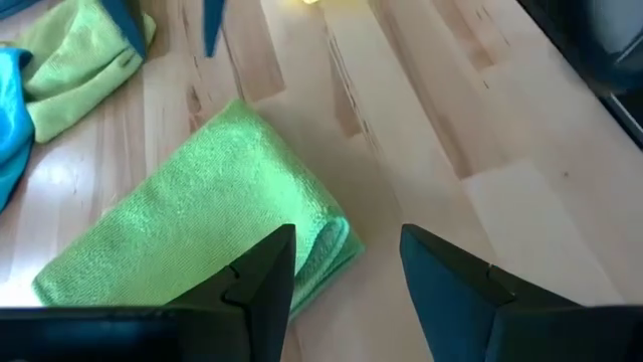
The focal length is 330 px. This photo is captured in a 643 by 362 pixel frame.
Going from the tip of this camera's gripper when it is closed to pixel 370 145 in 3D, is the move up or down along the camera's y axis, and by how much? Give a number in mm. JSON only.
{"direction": "up", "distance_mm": 46}

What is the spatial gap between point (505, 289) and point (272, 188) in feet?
0.51

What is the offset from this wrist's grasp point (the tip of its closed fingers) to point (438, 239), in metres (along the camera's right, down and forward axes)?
(0.022, -0.003, -0.018)

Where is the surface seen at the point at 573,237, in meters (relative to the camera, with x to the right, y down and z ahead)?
(0.133, 0.029, 0.171)

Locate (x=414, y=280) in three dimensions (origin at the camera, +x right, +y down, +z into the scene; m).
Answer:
(0.026, 0.028, 0.094)

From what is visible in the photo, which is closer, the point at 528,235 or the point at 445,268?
the point at 445,268

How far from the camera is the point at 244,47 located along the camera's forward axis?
0.29m

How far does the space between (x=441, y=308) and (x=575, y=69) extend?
0.685 feet

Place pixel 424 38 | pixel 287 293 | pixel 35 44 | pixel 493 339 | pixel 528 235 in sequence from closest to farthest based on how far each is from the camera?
pixel 493 339
pixel 287 293
pixel 528 235
pixel 424 38
pixel 35 44

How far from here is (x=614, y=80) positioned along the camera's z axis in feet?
0.62

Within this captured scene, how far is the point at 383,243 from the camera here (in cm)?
19.6

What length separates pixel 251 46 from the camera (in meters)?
0.29

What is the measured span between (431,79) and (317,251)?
0.476 feet

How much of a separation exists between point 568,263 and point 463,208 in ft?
0.19

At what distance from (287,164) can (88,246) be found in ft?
0.52

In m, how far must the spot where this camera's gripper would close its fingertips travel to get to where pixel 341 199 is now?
0.10

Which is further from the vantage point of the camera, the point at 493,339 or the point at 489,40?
the point at 489,40

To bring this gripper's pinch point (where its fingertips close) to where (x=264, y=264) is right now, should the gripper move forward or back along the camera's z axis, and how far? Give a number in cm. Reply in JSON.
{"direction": "back", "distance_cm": 3.6}

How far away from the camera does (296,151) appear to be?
0.24m

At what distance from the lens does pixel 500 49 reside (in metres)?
0.22

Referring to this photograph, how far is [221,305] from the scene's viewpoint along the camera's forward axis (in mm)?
56

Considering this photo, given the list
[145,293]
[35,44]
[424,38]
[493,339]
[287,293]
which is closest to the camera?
[493,339]

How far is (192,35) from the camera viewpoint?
31.6 cm

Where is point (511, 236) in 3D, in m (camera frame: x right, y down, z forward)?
(0.104, 0.029, 0.179)

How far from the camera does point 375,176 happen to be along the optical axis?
21.3 centimetres

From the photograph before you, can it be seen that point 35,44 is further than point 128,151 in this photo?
Yes
